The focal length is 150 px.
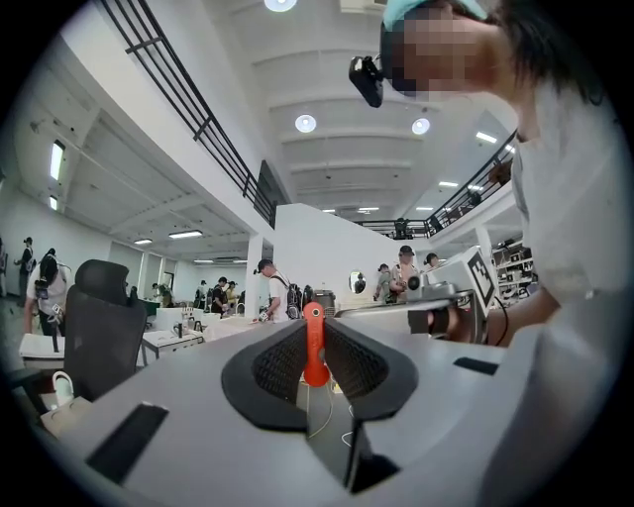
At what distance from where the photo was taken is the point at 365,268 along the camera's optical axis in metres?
3.581

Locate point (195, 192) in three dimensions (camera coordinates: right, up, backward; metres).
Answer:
(-1.914, 0.896, -1.917)

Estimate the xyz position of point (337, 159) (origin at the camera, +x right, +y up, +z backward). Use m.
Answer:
(0.841, 3.438, -5.234)

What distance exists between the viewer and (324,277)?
3.552m

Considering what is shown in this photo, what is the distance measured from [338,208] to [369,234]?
4.517 m

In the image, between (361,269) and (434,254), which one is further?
(361,269)

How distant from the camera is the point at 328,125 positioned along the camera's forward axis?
3.894 metres

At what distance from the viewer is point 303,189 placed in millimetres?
6685

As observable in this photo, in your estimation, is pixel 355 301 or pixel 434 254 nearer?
pixel 434 254

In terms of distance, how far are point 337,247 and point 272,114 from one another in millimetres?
4320

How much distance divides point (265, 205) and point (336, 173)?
11.550ft

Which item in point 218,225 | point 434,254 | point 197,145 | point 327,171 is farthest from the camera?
point 327,171

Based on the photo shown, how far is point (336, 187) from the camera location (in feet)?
21.796

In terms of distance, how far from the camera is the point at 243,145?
2836mm

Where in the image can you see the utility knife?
(313, 347)

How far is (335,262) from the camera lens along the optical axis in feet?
12.021

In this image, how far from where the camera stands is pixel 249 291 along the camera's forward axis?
8.840ft

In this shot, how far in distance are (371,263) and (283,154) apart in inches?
188.94
